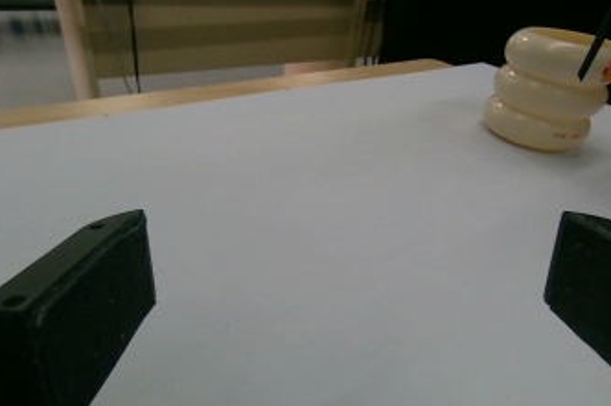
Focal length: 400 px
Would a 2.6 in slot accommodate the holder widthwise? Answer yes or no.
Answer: No
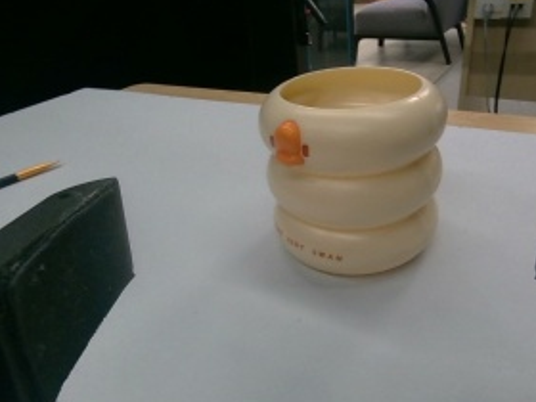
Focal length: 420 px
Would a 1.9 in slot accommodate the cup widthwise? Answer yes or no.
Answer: No
